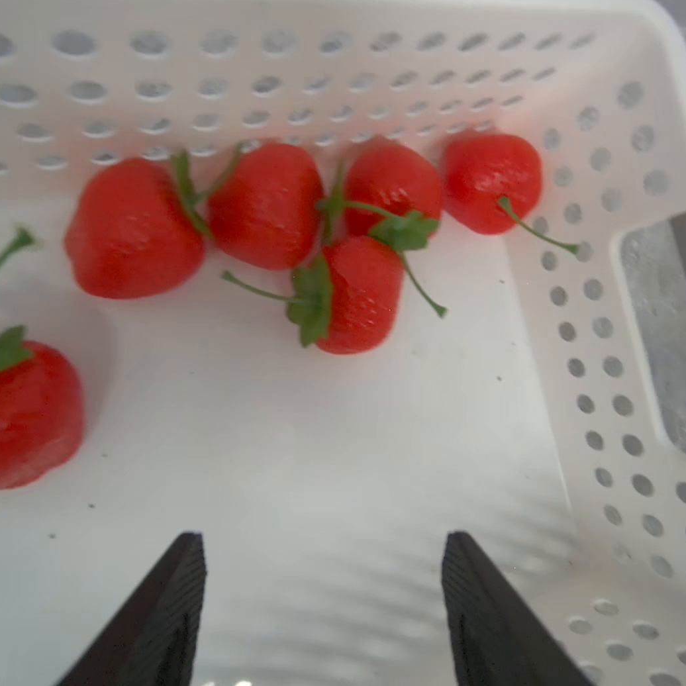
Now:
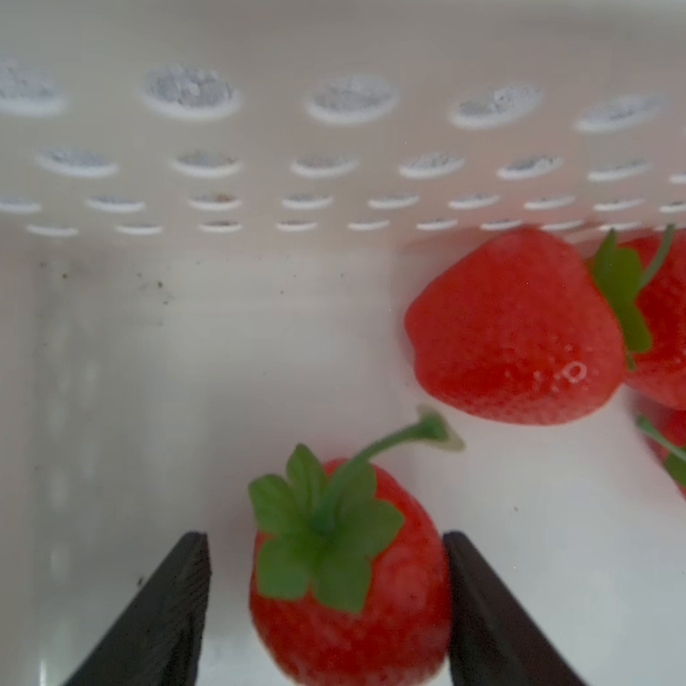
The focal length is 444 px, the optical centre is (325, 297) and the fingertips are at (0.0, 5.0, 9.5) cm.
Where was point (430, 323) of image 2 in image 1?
[75, 239]
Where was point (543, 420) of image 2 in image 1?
[157, 289]
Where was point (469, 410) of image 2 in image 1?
[110, 295]
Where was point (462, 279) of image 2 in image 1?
[83, 201]
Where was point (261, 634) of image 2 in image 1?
out of view
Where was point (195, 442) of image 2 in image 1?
out of view
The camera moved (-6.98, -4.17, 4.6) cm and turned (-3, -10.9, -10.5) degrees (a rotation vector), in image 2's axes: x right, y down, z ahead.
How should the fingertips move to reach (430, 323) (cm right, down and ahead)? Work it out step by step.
Match in image 1: (75, 239)
Lens distortion: small
Corrected for the turn = (75, 239) rotated by (3, 10.9, 10.5) degrees = (190, 187)
Shift in x = 190 - 430 = -240 px
Pixels from centre = 190 - 325 = -135 px
Depth = (focal length * move right - pixels from centre * move ahead) / shift = (444 * (-6.98) - (-135) * 4.6) / (-240) = (-3099.12 - (-621)) / (-240) = -2478.12 / (-240) = 10.3 cm
Right of the camera = (x - centre x) * depth / focal length = (430 - 325) * 10.3 / 444 = 2.4 cm
Down from the camera = (y - centre y) * depth / focal length = (323 - 297) * 10.3 / 444 = 0.6 cm
From the fingertips = (right, down, depth) - fingertips = (2.4, 0.6, 10.3) - (0.0, 5.0, 9.5) = (2.4, -4.4, 0.8) cm
Is that point where the fingertips would close? no
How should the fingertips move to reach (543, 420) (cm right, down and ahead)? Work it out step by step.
Match in image 1: (157, 289)
Lens distortion: small
Corrected for the turn = (157, 289) rotated by (3, 10.9, 10.5) degrees = (253, 245)
Shift in x = 253 - 543 = -290 px
Pixels from centre = 253 - 325 = -72 px
Depth = (focal length * move right - pixels from centre * move ahead) / shift = (444 * (-6.98) - (-72) * 4.6) / (-290) = (-3099.12 - (-331.2)) / (-290) = -2767.92 / (-290) = 9.5 cm
Right of the camera = (x - centre x) * depth / focal length = (543 - 325) * 9.5 / 444 = 4.7 cm
Down from the camera = (y - centre y) * depth / focal length = (420 - 297) * 9.5 / 444 = 2.6 cm
From the fingertips = (right, down, depth) - fingertips = (4.7, 2.6, 9.5) - (0.0, 5.0, 9.5) = (4.7, -2.4, 0.0) cm
Is that point where the fingertips would close? no
